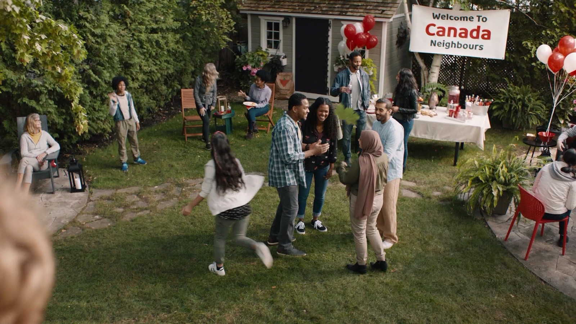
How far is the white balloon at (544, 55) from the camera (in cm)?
908.6
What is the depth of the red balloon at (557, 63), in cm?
860.9
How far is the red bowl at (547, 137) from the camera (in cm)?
839.8
